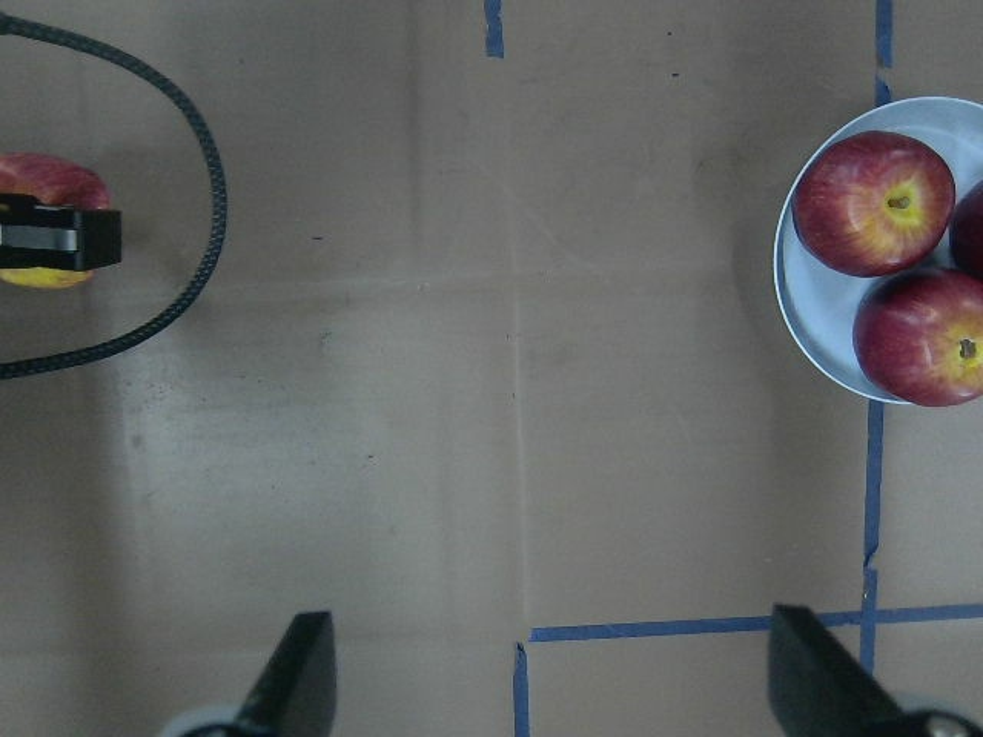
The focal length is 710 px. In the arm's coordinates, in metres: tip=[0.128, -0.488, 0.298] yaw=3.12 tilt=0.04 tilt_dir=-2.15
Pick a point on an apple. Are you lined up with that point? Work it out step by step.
Apple: at (876, 198)
Spot straight below the gripper: (508, 426)
Gap right in the picture ~ 0.192 m
Gap up in the picture ~ 0.126 m
Picture right, in the arm's axes = (cos(yaw), sin(yaw)) = (cos(3.12), sin(3.12)) = (-1.000, 0.022)
Picture up, in the arm's axes = (-sin(yaw), cos(yaw)) = (-0.022, -1.000)
Move = gap right * picture right + gap up * picture up = 0.192 * (-1.000, 0.022) + 0.126 * (-0.022, -1.000) = (-0.195, -0.122) m
New position = tip + move = (0.128, -0.488) + (-0.195, -0.122) = (-0.067, -0.610) m
Distance to move = sqrt((-0.195)**2 + (-0.122)**2) = 0.230 m
Lined up (within 0.02 m)? 0.230 >= 0.02, so no
